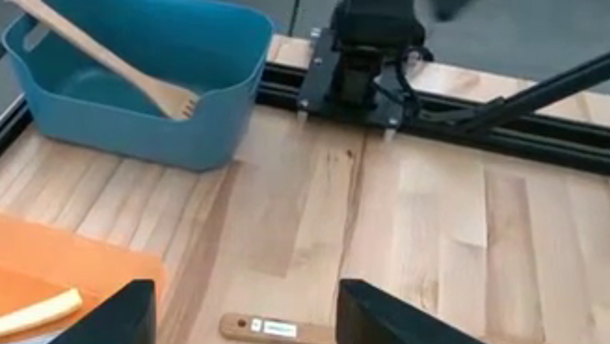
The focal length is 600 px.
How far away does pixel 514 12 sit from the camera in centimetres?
319.0

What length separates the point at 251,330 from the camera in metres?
0.51

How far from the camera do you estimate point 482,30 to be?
2.99 meters

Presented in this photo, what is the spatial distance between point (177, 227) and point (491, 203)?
343 millimetres

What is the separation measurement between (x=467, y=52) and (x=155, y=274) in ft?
8.36

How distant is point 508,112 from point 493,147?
4.7cm

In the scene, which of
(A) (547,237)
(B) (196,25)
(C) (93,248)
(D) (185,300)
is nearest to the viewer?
(C) (93,248)

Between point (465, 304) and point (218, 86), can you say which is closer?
point (465, 304)

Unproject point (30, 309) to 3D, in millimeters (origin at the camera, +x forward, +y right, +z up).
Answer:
(471, -230, -116)

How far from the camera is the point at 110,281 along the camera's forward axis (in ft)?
1.61

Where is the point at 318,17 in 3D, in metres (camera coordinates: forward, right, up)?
(2.881, 0.050, 0.711)

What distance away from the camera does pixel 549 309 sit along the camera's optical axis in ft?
1.95

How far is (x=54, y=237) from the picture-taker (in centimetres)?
48.2

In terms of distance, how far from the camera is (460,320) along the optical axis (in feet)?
1.85

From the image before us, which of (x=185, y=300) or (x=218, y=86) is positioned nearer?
(x=185, y=300)

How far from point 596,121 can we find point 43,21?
2.278ft

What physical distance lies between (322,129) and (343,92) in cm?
5.0

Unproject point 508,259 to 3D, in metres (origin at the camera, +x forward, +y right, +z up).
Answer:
(0.636, 0.197, -0.088)

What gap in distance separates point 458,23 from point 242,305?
2.73 m

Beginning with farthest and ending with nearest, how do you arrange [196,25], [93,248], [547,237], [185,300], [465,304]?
[196,25] > [547,237] > [465,304] > [185,300] > [93,248]

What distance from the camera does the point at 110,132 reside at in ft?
2.08

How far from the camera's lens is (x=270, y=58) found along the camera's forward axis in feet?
2.79

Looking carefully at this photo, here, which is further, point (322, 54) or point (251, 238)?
point (322, 54)
